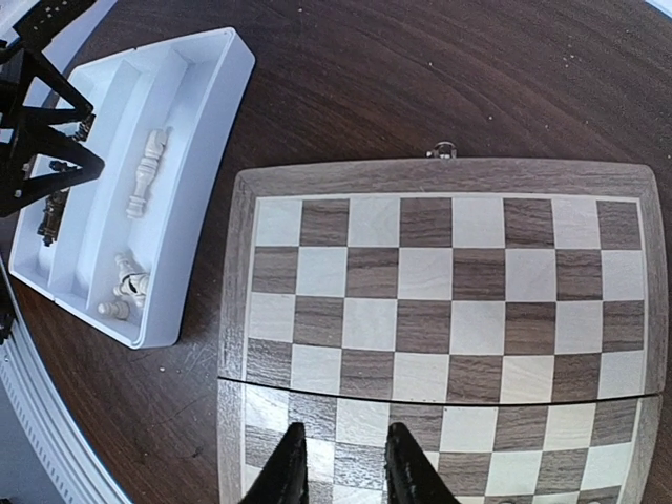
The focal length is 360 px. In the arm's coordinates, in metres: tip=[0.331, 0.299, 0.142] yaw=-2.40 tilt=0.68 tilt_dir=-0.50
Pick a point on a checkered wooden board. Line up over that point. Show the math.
Checkered wooden board: pixel (412, 298)
Where the gripper would land: (393, 385)
Offset right in the image ≈ 0.012 m
Offset up in the image ≈ 0.049 m
Image right, in the arm's axes = (cos(yaw), sin(yaw)) = (cos(-2.40), sin(-2.40)) = (-0.737, -0.675)
Image up, in the arm's axes = (-sin(yaw), cos(yaw)) = (0.675, -0.737)
Move = offset right × image right + offset up × image up = 0.012 × (-0.737, -0.675) + 0.049 × (0.675, -0.737) = (0.024, -0.044) m
Target = tip + move = (0.331, 0.299) + (0.024, -0.044) = (0.355, 0.255) m
Length of the move = √(0.024² + (-0.044)²) = 0.050 m
Lined up already (within 0.02 m)? 0.050 ≥ 0.02, so no
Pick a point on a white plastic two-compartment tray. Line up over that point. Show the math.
White plastic two-compartment tray: pixel (181, 86)
Where the gripper would land: (393, 385)
Offset right in the image ≈ -0.193 m
Offset up in the image ≈ 0.261 m
Image right, in the arm's axes = (cos(yaw), sin(yaw)) = (cos(-2.40), sin(-2.40)) = (-0.737, -0.675)
Image up, in the arm's axes = (-sin(yaw), cos(yaw)) = (0.675, -0.737)
Move = offset right × image right + offset up × image up = -0.193 × (-0.737, -0.675) + 0.261 × (0.675, -0.737) = (0.318, -0.062) m
Target = tip + move = (0.331, 0.299) + (0.318, -0.062) = (0.649, 0.237) m
Length of the move = √(0.318² + (-0.062)²) = 0.324 m
Lined up already (within 0.02 m)? 0.324 ≥ 0.02, so no
